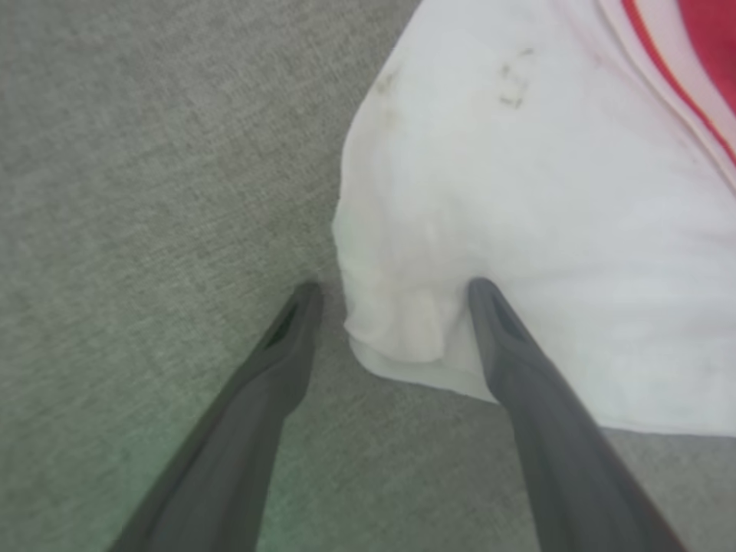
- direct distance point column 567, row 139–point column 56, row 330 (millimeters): 135
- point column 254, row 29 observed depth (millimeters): 95
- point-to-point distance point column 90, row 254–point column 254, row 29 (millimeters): 68
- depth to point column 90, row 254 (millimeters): 94
